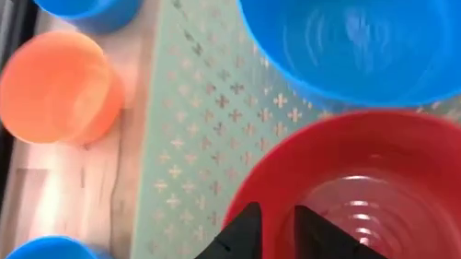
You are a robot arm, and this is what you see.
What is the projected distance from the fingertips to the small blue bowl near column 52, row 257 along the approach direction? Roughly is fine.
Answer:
6 inches
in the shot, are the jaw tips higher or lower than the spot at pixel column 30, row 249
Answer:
higher
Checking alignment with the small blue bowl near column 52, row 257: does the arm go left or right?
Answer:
left
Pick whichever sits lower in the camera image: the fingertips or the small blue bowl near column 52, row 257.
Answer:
the small blue bowl near column 52, row 257
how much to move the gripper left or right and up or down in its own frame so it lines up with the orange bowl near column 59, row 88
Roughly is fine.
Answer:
left by 9 inches and up by 1 inch
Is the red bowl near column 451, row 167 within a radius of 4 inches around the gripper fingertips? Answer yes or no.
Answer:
yes
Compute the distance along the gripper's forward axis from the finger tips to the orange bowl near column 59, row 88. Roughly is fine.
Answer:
10 inches
